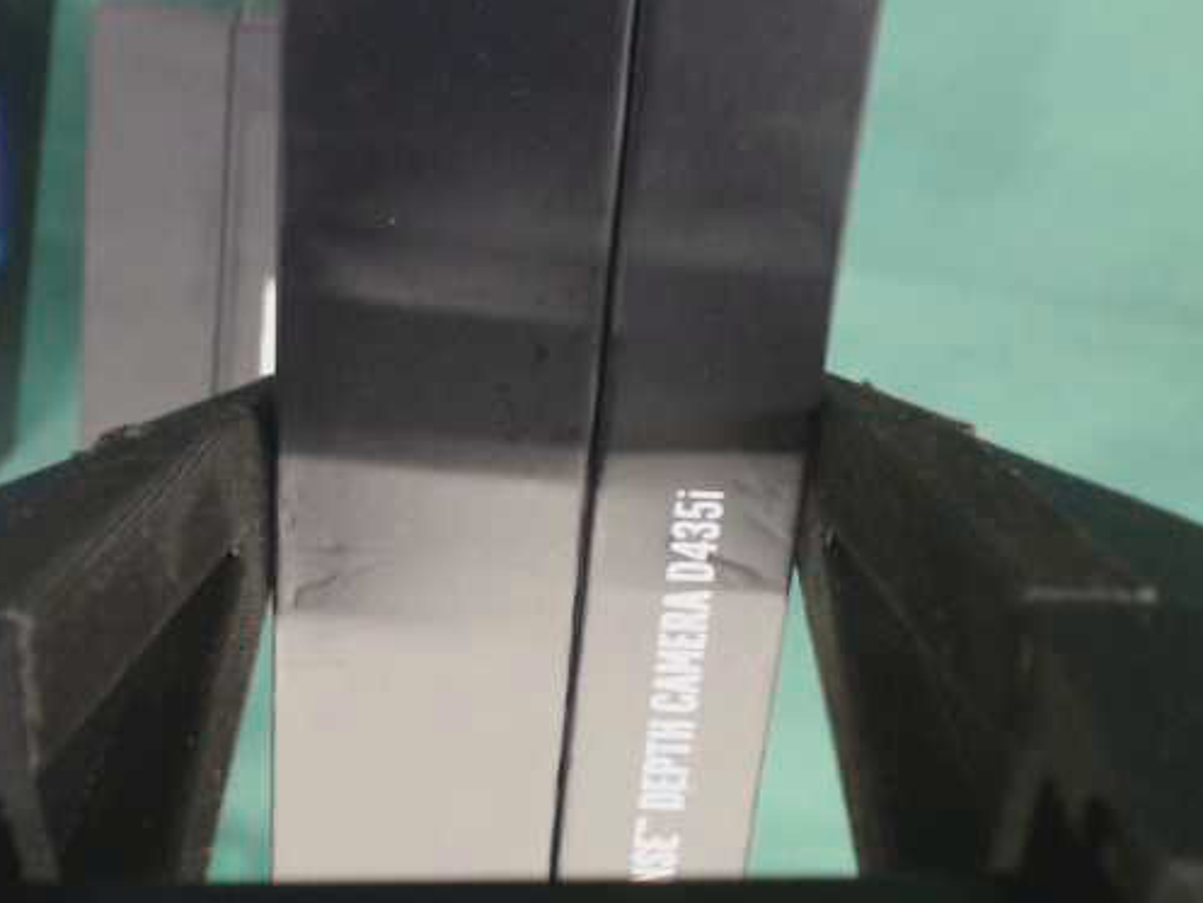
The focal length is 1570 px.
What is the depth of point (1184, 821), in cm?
7.7
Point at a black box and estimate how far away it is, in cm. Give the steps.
Position in the image: (574, 320)
Endpoints: (279, 326), (829, 331)
Apparent size = √((829 − 279)² + (331 − 326)²) = 550 px
Actual size ≈ 5.0 cm
Depth = focal length × actual size ÷ apparent size = 1570 × 5.0 ÷ 550 = 14.3 cm
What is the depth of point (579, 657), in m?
0.155
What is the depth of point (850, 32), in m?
0.131
